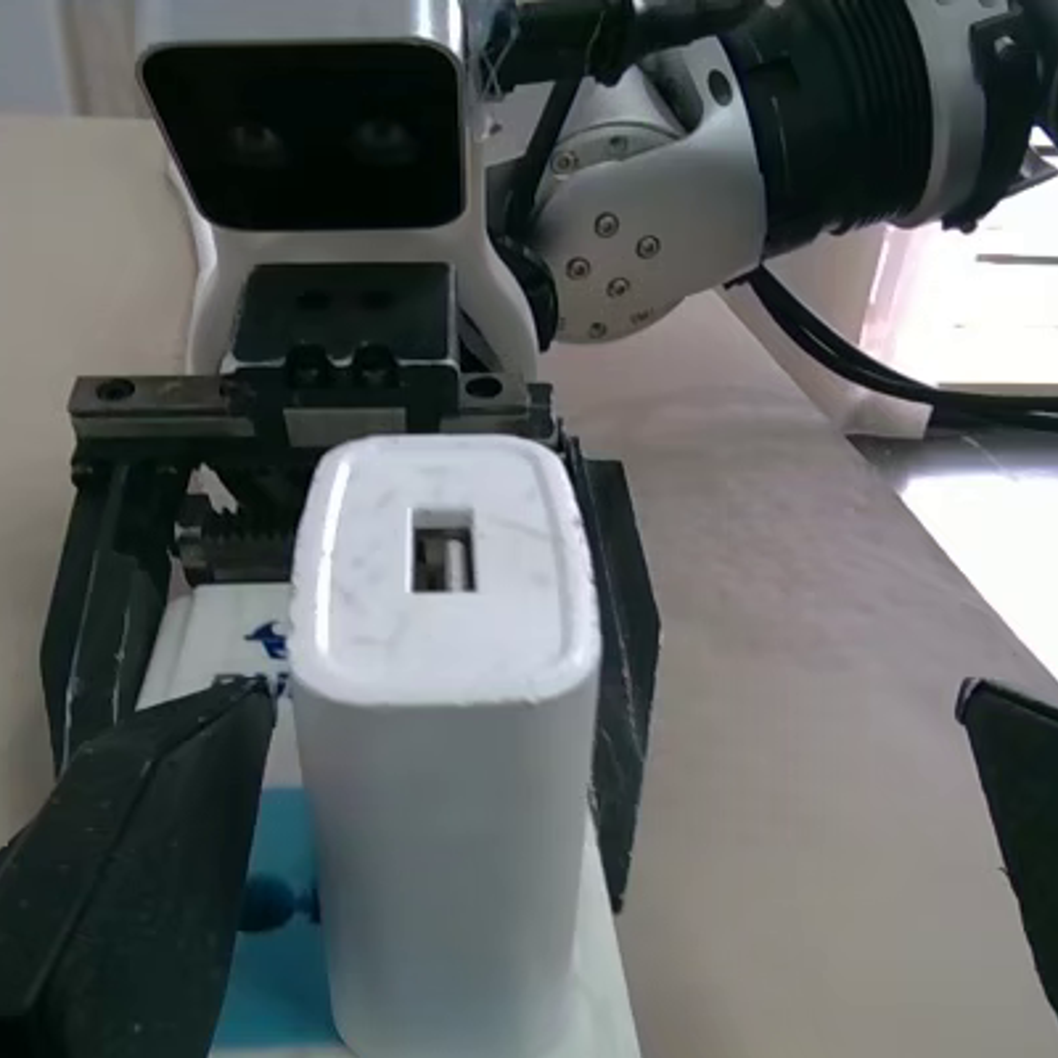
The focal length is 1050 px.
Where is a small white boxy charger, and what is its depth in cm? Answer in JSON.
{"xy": [443, 567], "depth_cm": 9.3}
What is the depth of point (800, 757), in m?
0.189
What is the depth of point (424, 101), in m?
0.137
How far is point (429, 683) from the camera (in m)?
0.079
